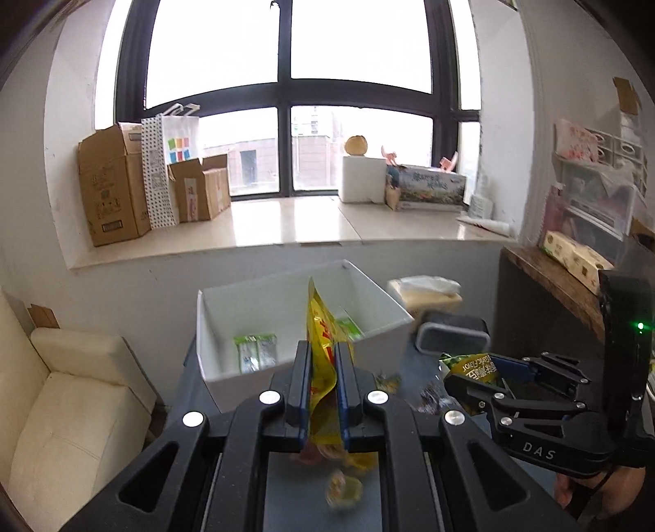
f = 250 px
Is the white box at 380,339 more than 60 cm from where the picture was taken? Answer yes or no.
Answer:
no
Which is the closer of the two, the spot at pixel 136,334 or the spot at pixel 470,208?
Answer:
spot at pixel 136,334
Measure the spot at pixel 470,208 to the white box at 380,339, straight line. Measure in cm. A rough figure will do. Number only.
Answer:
75
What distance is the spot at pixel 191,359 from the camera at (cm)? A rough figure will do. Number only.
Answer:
42
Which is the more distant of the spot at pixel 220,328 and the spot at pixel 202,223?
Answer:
spot at pixel 202,223
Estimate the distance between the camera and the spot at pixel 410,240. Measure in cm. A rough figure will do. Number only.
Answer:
59
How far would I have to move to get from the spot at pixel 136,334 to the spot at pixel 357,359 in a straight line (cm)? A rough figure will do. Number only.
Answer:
70
